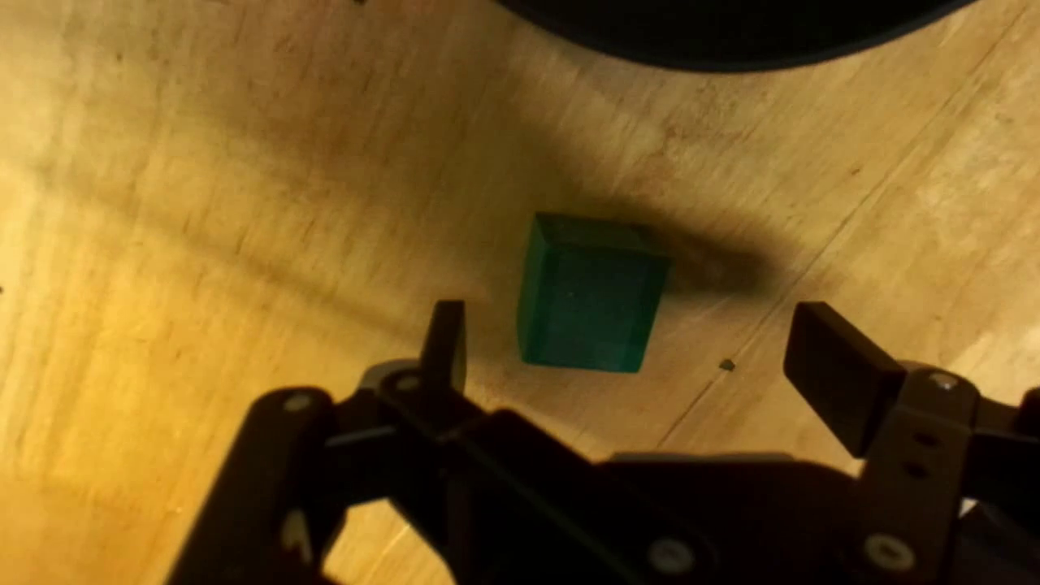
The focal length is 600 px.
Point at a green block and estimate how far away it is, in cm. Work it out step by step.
Pixel: (596, 308)
Opposite edges: (581, 368), (604, 221)
Apparent span = sqrt((604 - 581)^2 + (368 - 221)^2) = 149 px
True span: about 4.1 cm
Distance = focal length * true span / apparent span = 600 * 4.1 / 149 = 16.5 cm
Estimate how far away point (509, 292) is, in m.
0.179
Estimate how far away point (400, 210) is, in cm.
16.7
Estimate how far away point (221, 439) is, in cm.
19.4
